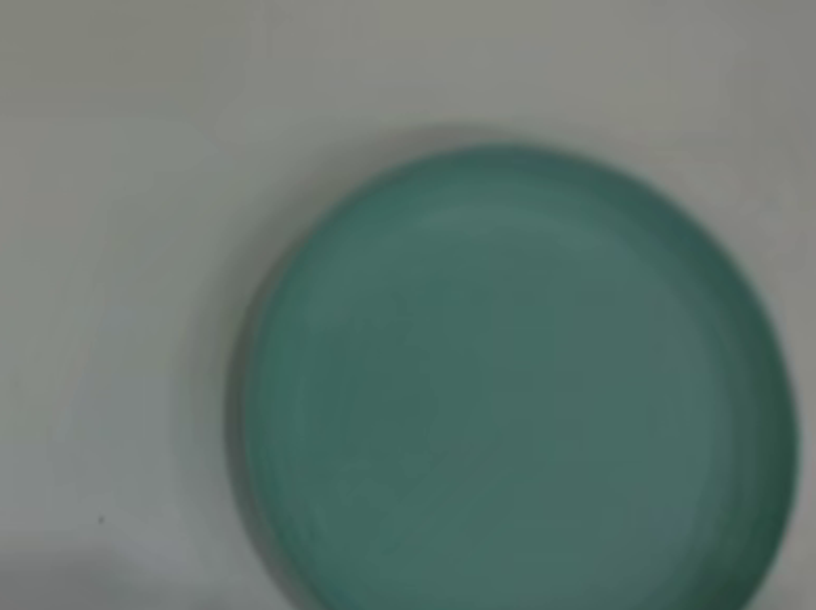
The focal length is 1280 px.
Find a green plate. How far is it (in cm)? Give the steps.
Pixel: (519, 416)
Edge pixels: (250, 343), (790, 500)
Span in the image = √((790 - 250)² + (500 - 343)²) = 562 px
Actual span ≈ 20.0 cm
Distance from the camera = focal length · actual span / span in the image = 1280 · 20.0 / 562 = 45.6 cm
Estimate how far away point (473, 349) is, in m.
0.473
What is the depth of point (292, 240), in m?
0.475
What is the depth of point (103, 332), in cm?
46.0
